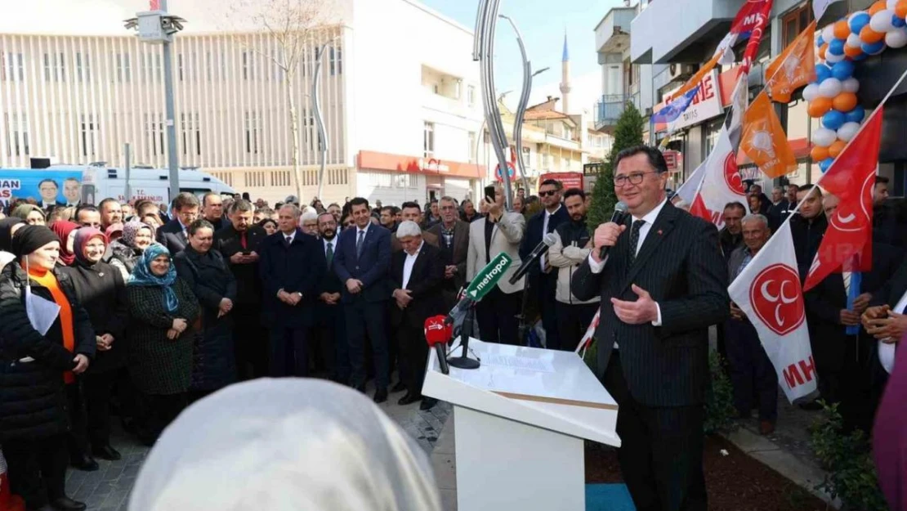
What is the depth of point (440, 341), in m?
2.76
